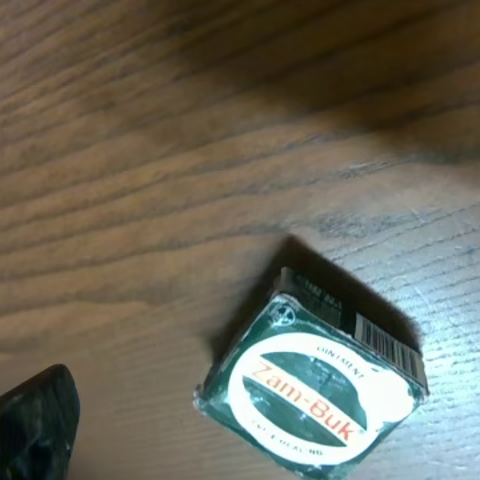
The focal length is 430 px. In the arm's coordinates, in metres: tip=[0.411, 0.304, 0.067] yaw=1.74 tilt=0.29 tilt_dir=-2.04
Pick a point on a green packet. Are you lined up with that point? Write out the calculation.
Green packet: pixel (315, 386)
Spot straight below the gripper: (318, 302)
Offset right in the image ≈ 0.000 m
Offset up in the image ≈ -0.029 m
Image right, in the arm's axes = (cos(yaw), sin(yaw)) = (cos(1.74), sin(1.74)) = (-0.168, 0.986)
Image up, in the arm's axes = (-sin(yaw), cos(yaw)) = (-0.986, -0.168)
Move = offset right · image right + offset up · image up = 0.000 · (-0.168, 0.986) + (-0.029) · (-0.986, -0.168) = (0.029, 0.005) m
Goal = tip + move = (0.411, 0.304) + (0.029, 0.005) = (0.440, 0.309) m
Distance to move = √(0.029² + 0.005²) = 0.029 m
Lined up (within 0.02 m)? 0.029 ≥ 0.02, so no
